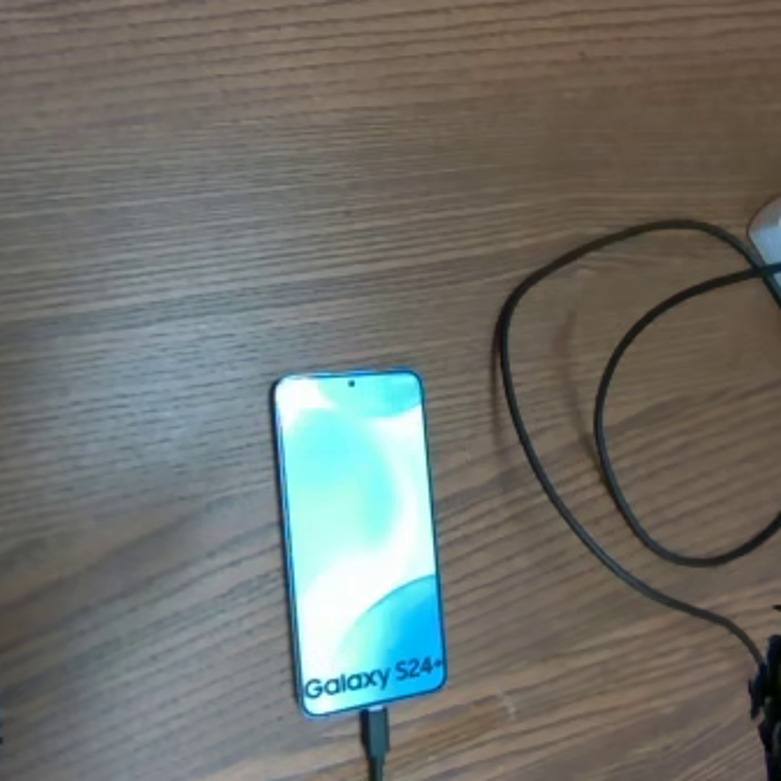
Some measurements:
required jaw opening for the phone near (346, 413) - 7.4 cm
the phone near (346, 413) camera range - 35.9 cm
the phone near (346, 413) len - 15.7 cm
